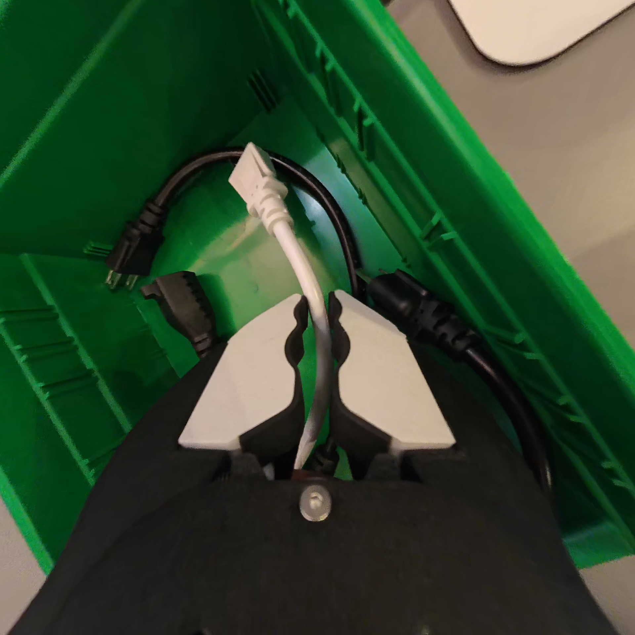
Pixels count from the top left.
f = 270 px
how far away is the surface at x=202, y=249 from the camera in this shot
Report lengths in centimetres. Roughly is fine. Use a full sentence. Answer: The surface at x=202, y=249 is at a depth of 19 cm.
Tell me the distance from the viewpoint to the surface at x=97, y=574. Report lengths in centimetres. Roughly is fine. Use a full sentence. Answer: The photo places the surface at x=97, y=574 at a depth of 4 cm.
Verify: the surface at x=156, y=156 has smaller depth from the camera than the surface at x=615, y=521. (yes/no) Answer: no
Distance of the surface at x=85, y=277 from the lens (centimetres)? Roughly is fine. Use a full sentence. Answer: The surface at x=85, y=277 sits 19 cm from the camera.
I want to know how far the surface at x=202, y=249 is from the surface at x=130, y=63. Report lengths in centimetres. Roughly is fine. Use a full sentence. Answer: The distance from the surface at x=202, y=249 to the surface at x=130, y=63 is 10 cm.
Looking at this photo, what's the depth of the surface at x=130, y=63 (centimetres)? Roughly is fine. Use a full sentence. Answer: Seen from the camera, the surface at x=130, y=63 lies at a depth of 11 cm.
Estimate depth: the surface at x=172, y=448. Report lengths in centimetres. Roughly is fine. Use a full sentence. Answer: The camera sees the surface at x=172, y=448 at a depth of 6 cm.
